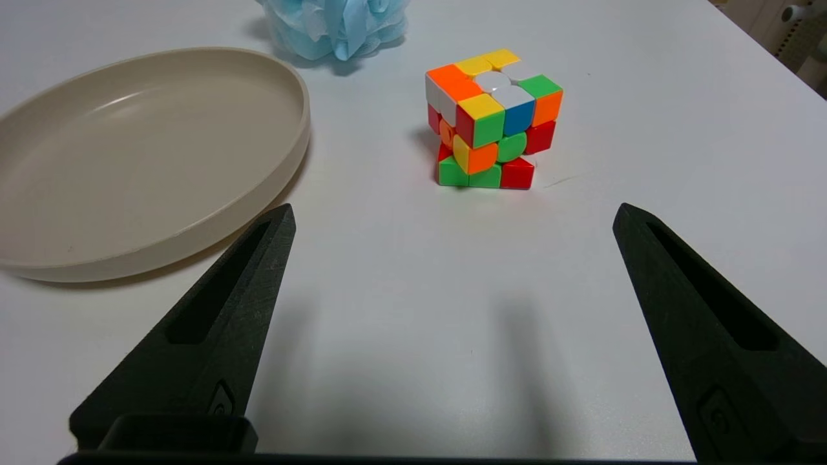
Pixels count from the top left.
### how far away is the puzzle cube at <495, 101> from the camera in this shot
Measure in inches. Round it.
9 inches

### What's the grasp width for the puzzle cube at <495, 101> in inches? Round it.
3 inches

